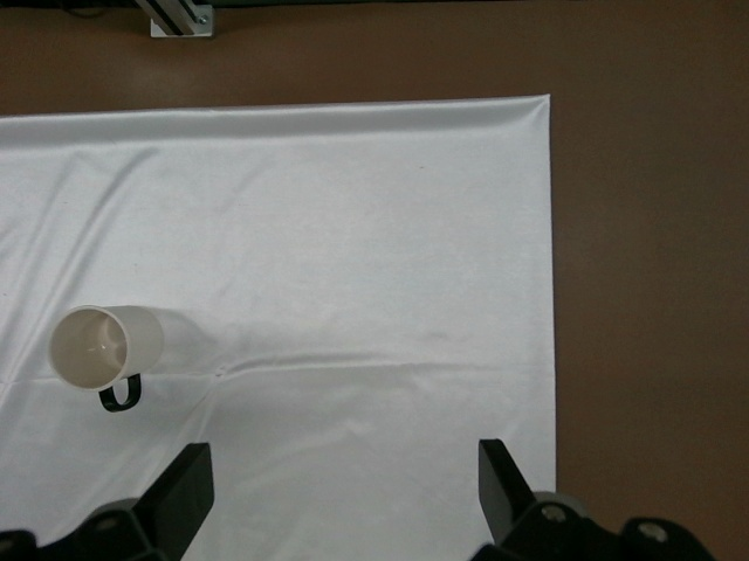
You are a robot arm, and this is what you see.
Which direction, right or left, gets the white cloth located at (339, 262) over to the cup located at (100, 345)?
Left
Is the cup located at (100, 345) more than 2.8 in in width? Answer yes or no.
Yes
